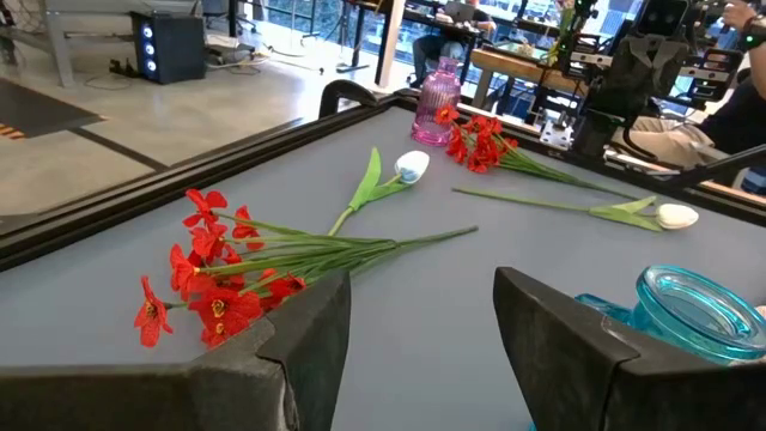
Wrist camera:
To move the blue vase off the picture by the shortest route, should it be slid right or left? right
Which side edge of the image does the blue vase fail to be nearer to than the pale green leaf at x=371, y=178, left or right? left
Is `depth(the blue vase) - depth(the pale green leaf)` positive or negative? negative
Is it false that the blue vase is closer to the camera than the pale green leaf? no
